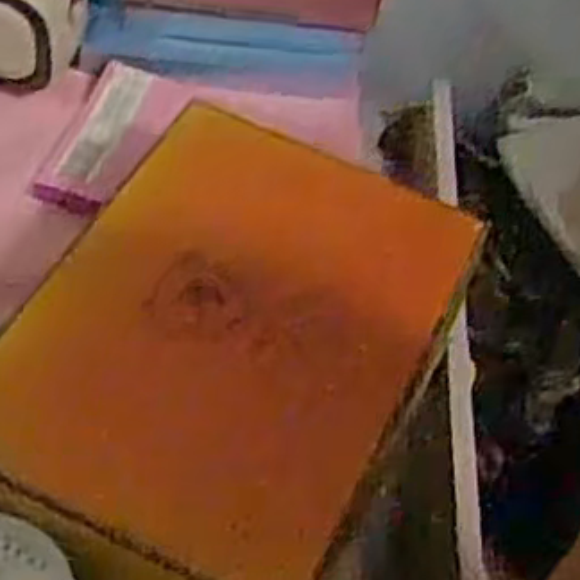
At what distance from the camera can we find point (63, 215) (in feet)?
2.453

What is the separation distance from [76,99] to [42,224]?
128 mm

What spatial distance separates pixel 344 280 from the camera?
655 millimetres

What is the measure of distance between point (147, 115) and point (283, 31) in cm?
12.8

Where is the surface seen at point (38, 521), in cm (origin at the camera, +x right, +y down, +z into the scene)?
(-12.3, 11.3, 54.8)

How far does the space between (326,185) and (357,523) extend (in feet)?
0.698

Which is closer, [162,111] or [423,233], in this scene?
[423,233]

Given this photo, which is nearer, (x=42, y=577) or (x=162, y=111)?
(x=42, y=577)

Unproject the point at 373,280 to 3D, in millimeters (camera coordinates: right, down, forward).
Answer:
(48, -6, 657)

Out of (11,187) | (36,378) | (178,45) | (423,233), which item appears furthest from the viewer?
(178,45)

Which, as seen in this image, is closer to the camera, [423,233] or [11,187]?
[423,233]

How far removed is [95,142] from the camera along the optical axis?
793mm

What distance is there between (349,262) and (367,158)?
0.933 ft

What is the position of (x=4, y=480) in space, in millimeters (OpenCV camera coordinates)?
(-141, 94, 553)

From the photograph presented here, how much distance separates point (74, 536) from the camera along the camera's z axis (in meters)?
0.545

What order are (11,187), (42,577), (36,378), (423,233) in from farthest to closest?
(11,187) → (423,233) → (36,378) → (42,577)

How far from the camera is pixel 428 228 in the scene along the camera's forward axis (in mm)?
679

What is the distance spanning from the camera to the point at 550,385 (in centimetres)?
83.9

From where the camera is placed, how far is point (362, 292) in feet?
2.139

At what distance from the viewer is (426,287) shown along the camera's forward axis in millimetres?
657

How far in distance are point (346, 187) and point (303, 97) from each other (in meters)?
0.220

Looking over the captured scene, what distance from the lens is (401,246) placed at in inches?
26.40

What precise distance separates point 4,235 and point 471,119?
0.413 m
